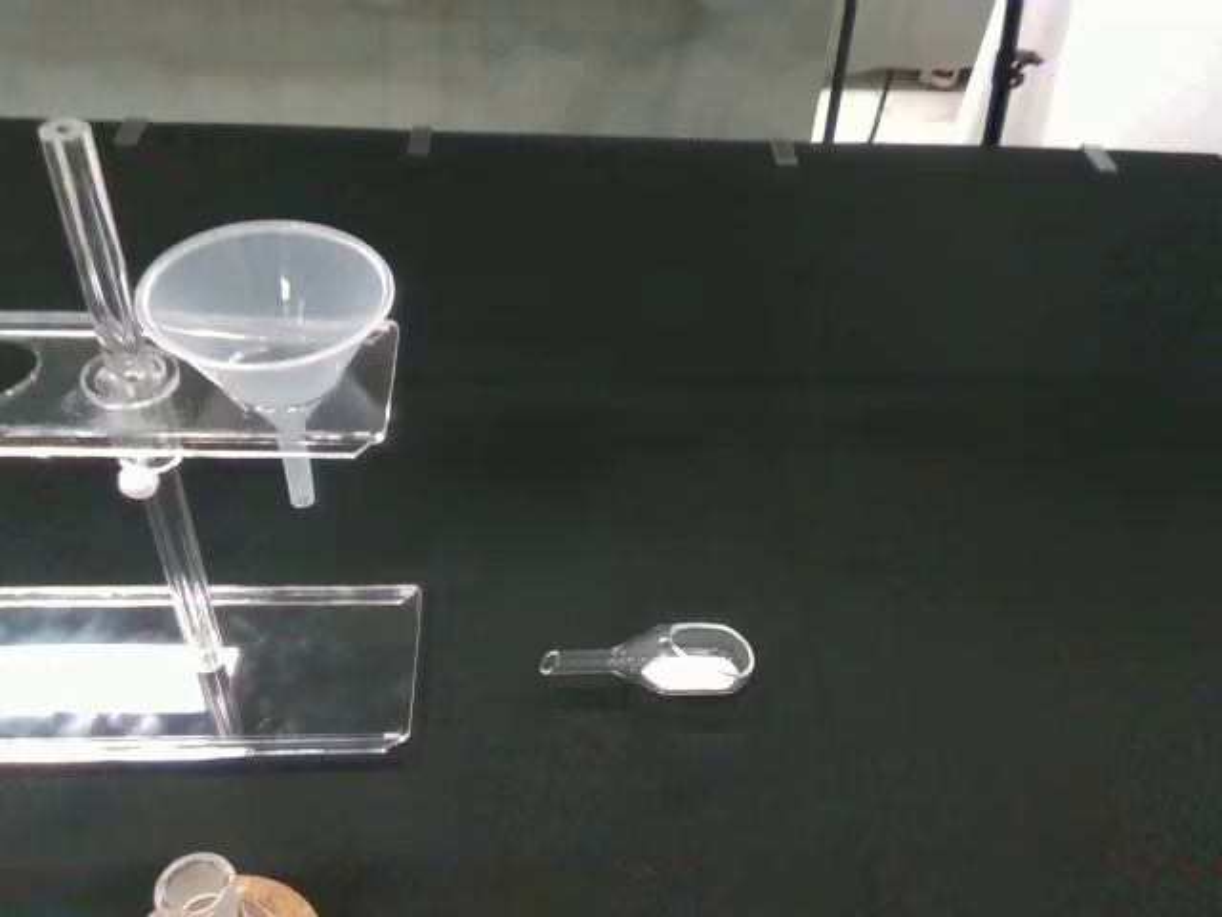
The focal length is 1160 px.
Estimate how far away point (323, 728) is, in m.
0.552
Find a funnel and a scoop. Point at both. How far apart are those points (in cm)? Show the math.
Funnel: pixel (270, 304), depth ≈ 46.0 cm
Scoop: pixel (661, 663), depth ≈ 58.4 cm
Offset across the image ≈ 22.8 cm
Depth offset = 58.4 - 46.0 = 12.4 cm
Total distance = sqrt(offset across the image^2 + depth offset^2) = sqrt(22.8^2 + 12.4^2) = 26.0 cm
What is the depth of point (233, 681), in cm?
56.8
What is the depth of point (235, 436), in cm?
43.2
